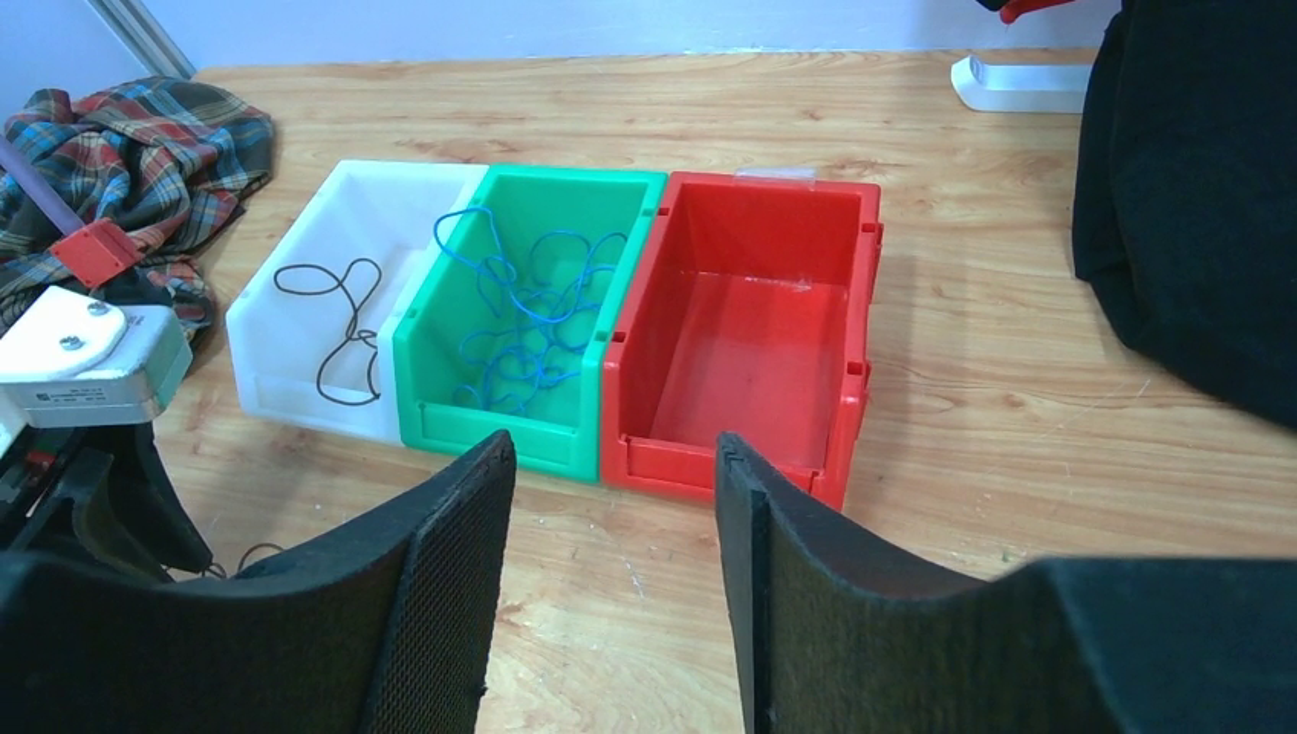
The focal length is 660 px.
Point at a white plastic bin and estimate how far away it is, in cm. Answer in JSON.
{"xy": [370, 213], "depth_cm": 47.9}
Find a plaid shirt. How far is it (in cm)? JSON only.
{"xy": [150, 153], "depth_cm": 54.8}
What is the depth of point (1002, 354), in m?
0.373
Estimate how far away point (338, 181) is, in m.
0.450
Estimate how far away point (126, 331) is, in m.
0.233
